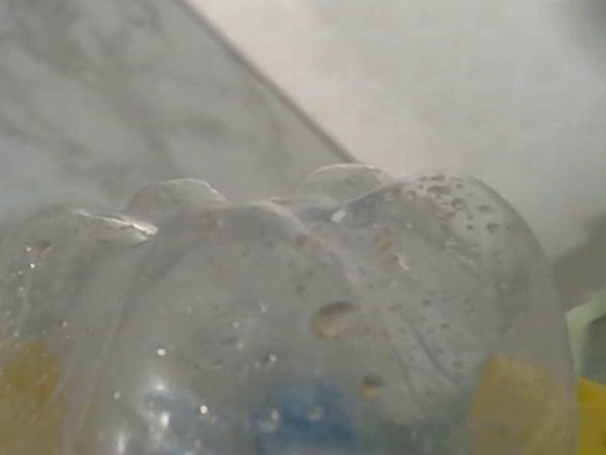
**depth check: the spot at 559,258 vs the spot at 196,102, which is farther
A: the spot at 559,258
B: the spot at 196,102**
A

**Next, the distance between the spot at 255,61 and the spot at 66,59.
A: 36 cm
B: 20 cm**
B

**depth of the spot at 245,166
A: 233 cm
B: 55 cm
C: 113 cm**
B

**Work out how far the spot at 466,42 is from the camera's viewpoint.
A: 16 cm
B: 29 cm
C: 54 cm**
C

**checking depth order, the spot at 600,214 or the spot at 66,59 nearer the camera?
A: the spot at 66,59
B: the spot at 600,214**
A

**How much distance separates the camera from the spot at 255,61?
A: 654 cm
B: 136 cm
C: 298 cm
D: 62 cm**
D

